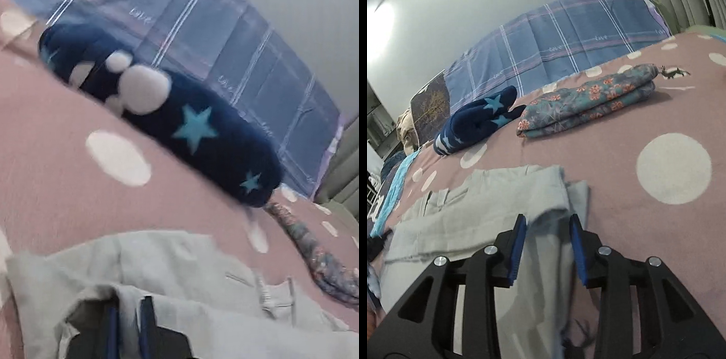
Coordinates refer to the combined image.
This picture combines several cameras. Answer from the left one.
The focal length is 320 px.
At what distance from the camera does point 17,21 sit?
0.420m

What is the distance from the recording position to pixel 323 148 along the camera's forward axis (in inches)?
52.74

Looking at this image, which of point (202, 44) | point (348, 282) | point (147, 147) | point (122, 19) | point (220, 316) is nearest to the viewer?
point (220, 316)

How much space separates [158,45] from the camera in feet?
2.809

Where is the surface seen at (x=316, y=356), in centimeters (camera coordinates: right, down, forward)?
(13.0, 15.0, 23.3)

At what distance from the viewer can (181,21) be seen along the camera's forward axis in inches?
34.91

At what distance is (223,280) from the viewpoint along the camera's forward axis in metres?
0.227

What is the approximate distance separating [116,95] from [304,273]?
1.132 feet

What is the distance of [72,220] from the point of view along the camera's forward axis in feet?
0.563

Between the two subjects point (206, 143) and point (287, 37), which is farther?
point (287, 37)

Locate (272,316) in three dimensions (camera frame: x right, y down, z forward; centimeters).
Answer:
(8.5, 11.5, 25.1)

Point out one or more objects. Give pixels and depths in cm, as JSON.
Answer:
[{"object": "light grey garment", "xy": [186, 304], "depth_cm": 16.1}]

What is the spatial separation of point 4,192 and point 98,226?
5.9cm

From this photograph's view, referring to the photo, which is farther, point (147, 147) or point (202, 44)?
point (202, 44)

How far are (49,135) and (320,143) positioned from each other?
1321mm

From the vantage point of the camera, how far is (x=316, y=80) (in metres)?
1.252

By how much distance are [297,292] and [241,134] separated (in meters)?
0.194

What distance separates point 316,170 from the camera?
1336mm
